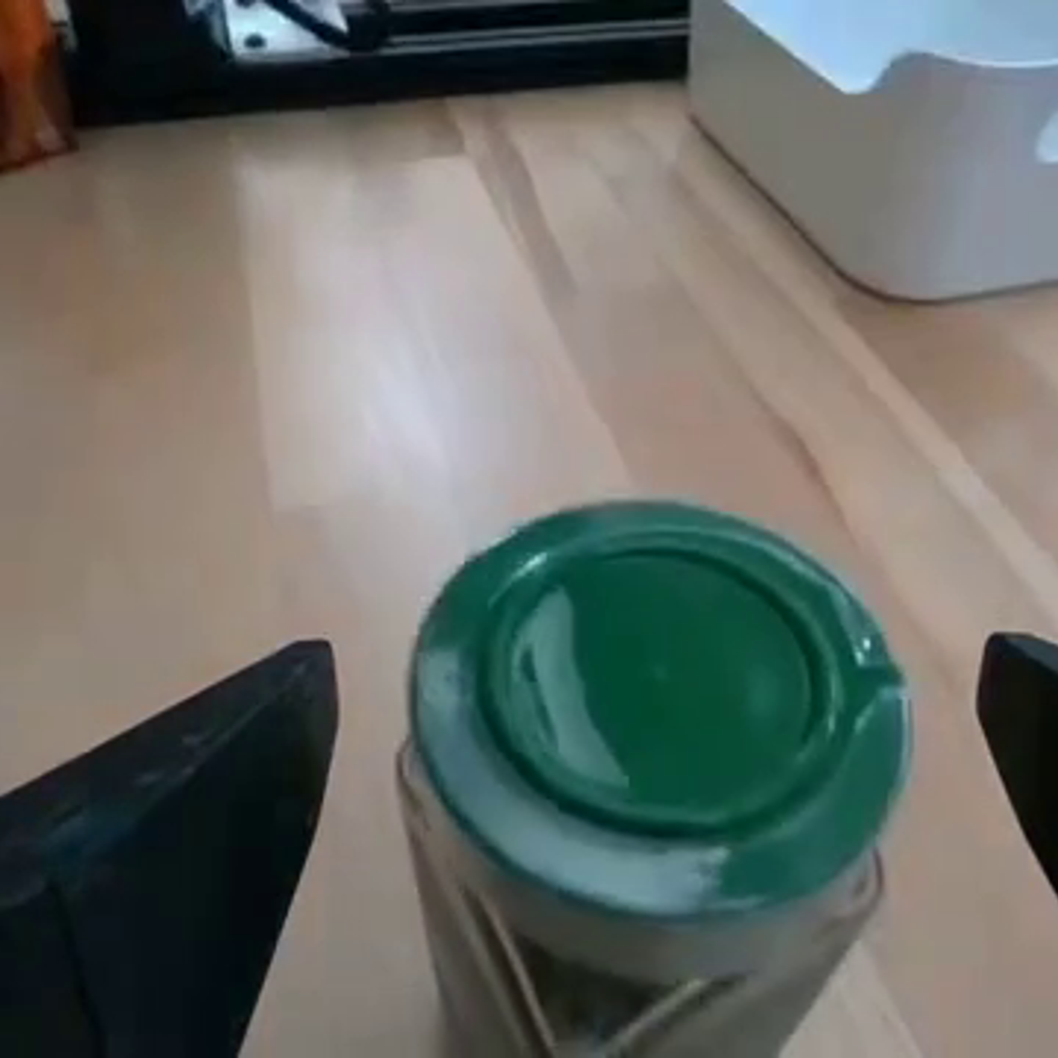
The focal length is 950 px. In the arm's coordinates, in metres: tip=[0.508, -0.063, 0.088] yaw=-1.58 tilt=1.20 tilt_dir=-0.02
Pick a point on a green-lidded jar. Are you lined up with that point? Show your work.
Green-lidded jar: at (659, 747)
Going straight down, the gripper lands at: (647, 685)
Error right in the picture ~ -0.003 m
Error up in the picture ~ -0.022 m
Picture right, in the arm's axes = (cos(yaw), sin(yaw)) = (cos(-1.58), sin(-1.58)) = (-0.009, -1.000)
Picture up, in the arm's axes = (-sin(yaw), cos(yaw)) = (1.000, -0.009)
Move = error right * picture right + error up * picture up = -0.003 * (-0.009, -1.000) + (-0.022) * (1.000, -0.009) = (-0.022, 0.003) m
Goal = tip + move = (0.508, -0.063) + (-0.022, 0.003) = (0.486, -0.060) m
Length of the move = sqrt((-0.022)**2 + 0.003**2) = 0.022 m
Lined up (within 0.02 m)? 0.022 >= 0.02, so no
